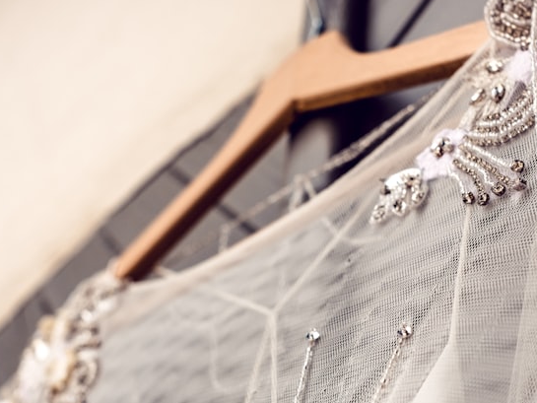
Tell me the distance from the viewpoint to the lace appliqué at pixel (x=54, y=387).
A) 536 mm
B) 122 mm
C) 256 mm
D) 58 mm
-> A)
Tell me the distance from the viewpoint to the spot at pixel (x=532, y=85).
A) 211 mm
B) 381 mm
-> B)
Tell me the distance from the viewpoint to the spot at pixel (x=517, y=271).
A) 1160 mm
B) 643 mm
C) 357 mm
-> C)
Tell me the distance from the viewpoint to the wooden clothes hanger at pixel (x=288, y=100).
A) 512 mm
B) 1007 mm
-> A)
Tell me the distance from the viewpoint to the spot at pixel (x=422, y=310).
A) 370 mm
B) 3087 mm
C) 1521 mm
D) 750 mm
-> A)
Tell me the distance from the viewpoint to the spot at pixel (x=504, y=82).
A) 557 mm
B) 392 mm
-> B)
